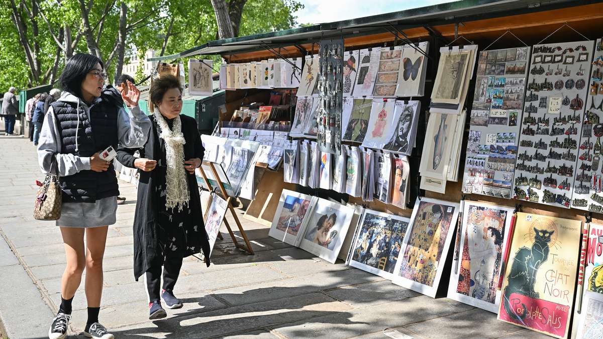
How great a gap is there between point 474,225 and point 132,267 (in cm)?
335

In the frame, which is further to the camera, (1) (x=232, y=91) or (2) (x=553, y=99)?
(1) (x=232, y=91)

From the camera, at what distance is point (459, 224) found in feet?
15.8

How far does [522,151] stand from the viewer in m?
4.38

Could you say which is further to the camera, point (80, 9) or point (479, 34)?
point (80, 9)

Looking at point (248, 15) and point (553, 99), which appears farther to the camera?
point (248, 15)

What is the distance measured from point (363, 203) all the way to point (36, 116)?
10134 mm

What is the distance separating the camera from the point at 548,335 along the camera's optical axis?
4.04m

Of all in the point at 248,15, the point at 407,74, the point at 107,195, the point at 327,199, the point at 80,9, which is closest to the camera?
the point at 107,195

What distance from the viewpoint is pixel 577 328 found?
3924 millimetres

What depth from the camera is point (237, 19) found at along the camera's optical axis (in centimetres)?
1273

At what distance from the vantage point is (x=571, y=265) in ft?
13.3

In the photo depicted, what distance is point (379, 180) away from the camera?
18.3 feet

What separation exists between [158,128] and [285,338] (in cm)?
183

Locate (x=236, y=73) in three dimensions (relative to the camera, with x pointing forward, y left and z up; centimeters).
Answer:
(824, 96, 142)

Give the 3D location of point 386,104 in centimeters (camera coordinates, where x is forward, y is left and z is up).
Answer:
(549, -83, 64)

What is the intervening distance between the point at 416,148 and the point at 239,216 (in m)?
3.58

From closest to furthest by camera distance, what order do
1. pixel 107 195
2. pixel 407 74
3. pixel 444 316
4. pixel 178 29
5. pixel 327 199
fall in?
pixel 107 195
pixel 444 316
pixel 407 74
pixel 327 199
pixel 178 29

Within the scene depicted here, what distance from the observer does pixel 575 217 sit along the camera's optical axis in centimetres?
420

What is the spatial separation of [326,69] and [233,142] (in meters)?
2.02

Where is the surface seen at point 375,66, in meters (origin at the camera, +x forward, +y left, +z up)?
(5.64, -0.74, 1.04)

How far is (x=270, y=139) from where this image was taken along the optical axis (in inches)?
297

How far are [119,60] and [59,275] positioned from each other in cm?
1708
